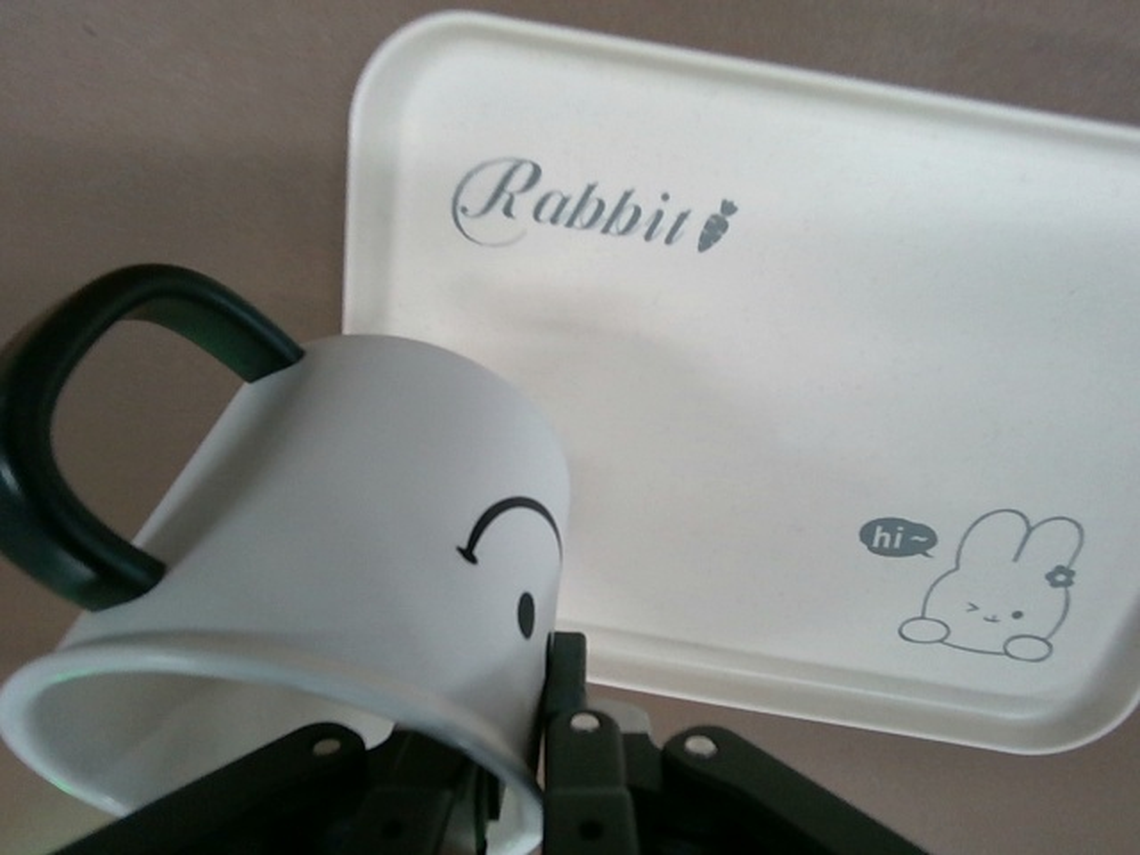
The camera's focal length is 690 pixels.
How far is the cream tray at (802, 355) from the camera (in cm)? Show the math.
True span ≈ 22.6 cm
Opposite edges: (698, 698), (799, 72)
Apparent span = √((799 − 698)² + (698 − 72)²) = 634 px
Depth = focal length × true span / apparent span = 690 × 22.6 / 634 = 24.6 cm
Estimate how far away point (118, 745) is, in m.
0.14
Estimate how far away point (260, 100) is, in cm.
21.2
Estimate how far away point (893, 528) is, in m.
0.25
